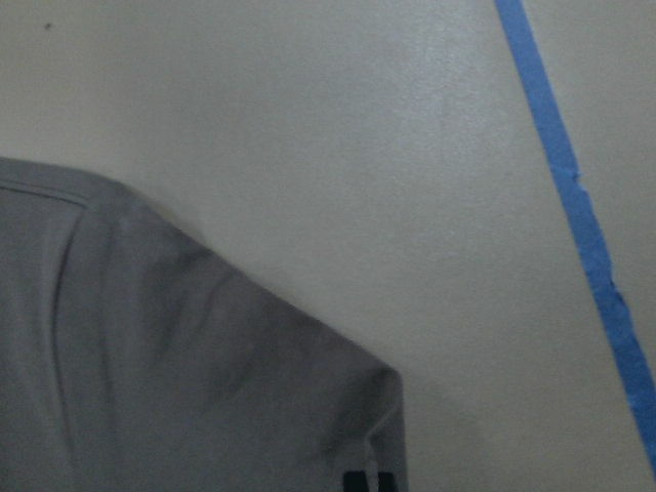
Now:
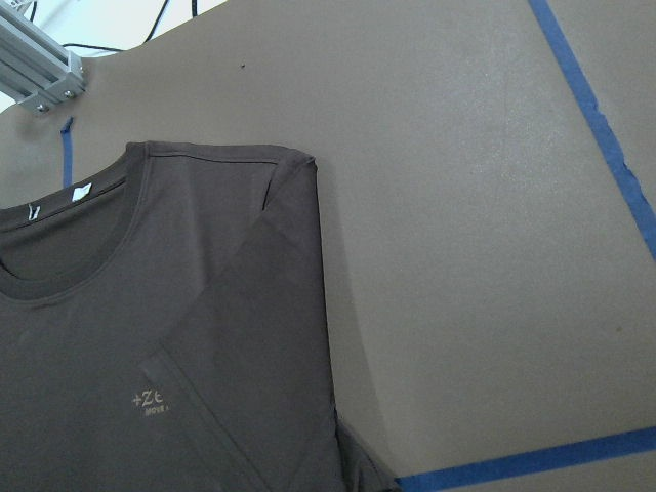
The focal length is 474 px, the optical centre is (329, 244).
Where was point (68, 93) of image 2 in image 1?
out of view
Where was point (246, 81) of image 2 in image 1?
[51, 54]
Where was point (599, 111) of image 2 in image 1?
[580, 185]
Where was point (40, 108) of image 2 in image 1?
out of view
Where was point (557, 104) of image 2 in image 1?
[518, 163]
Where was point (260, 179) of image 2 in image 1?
[60, 228]
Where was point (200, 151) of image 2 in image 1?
out of view
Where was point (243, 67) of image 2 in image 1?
[48, 26]
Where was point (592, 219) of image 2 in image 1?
[556, 367]
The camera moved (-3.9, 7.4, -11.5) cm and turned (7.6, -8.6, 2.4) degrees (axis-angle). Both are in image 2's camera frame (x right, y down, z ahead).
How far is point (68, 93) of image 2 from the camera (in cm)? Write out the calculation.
Match in image 1: out of view, so can't triangulate
Depth by eye ≈ 43.7 cm
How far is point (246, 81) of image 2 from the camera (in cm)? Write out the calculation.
Match in image 1: (51, 54)
Lens distortion: small
Corrected for the turn = (51, 54) rotated by (-7.6, 8.6, -2.4) degrees = (143, 143)
Parallax in x = 143 − 246 = -103 px
Pixels from centre = 143 − 329 = -186 px
Depth = (focal length × move right − pixels from centre × move ahead) ÷ parallax = (474 × (-3.9) − (-186) × (-11.5)) ÷ (-103) = (-1848.6 − 2139) ÷ (-103) = -3987.6 ÷ (-103) = 38.7 cm
